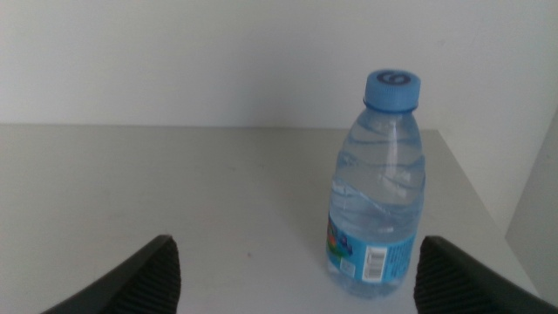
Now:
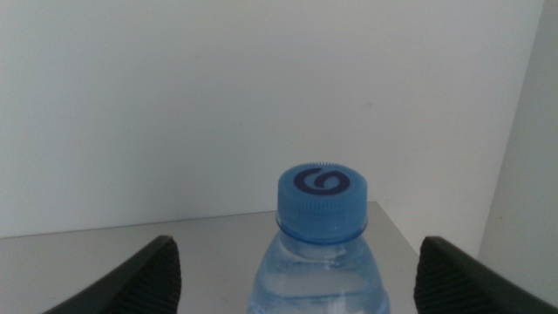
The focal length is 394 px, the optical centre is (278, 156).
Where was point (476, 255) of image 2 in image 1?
[525, 193]
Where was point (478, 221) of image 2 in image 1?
[530, 163]
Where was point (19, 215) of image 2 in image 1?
[172, 118]
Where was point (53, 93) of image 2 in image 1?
[205, 30]
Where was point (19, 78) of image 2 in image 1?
[185, 18]
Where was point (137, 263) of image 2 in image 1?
on the gripper
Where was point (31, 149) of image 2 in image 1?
[186, 70]
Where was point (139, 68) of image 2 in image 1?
[265, 14]
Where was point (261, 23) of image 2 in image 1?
out of view
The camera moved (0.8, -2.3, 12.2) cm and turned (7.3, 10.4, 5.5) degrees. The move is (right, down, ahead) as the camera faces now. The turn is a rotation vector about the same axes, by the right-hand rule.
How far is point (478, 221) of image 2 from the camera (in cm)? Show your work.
In image 1: (530, 163)
Lens distortion: small
Corrected for the turn = (530, 163) rotated by (-7.3, -10.4, -5.5) degrees = (442, 192)
Parallax in x = 442 - 478 = -36 px
Pixels from centre = 442 - 278 = 164 px
Depth = (focal length × move right - pixels from centre × move ahead) / parallax = (394 × 0.8 - 164 × 12.2) / (-36) = (315.2 - 2000.8) / (-36) = -1685.6 / (-36) = 46.8 cm
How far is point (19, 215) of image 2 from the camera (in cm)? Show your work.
In image 1: (172, 118)
Lens distortion: small
Corrected for the turn = (172, 118) rotated by (-7.3, -10.4, -5.5) degrees = (90, 182)
Parallax in x = 90 - 19 = 71 px
Pixels from centre = 90 - 278 = -188 px
Depth = (focal length × move right - pixels from centre × move ahead) / parallax = (394 × 0.8 - (-188) × 12.2) / 71 = (315.2 - (-2293.6)) / 71 = 2608.8 / 71 = 36.7 cm
